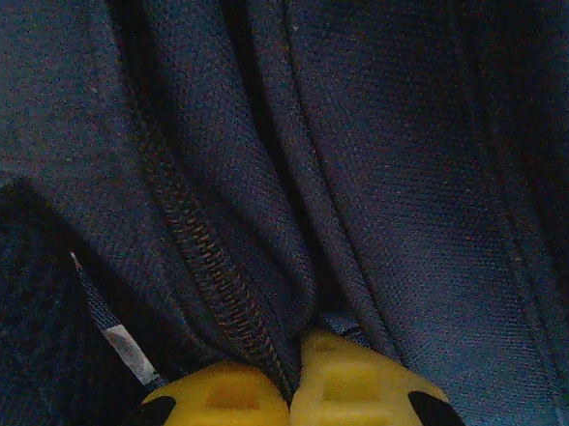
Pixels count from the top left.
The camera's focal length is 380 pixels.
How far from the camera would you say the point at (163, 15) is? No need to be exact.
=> 0.06 metres
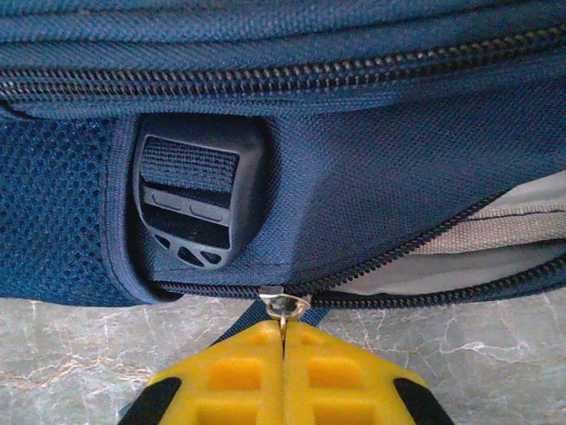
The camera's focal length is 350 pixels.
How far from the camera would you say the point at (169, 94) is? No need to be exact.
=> 0.08 metres
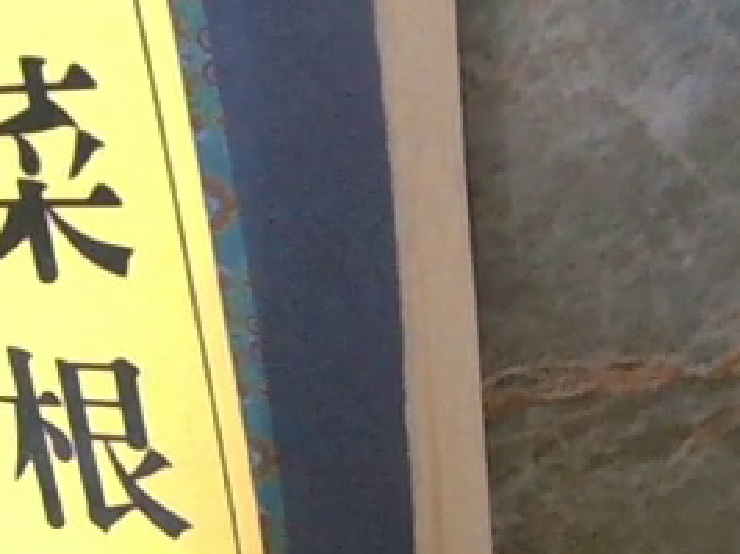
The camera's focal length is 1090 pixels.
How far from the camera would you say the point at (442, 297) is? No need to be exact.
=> 0.08 metres
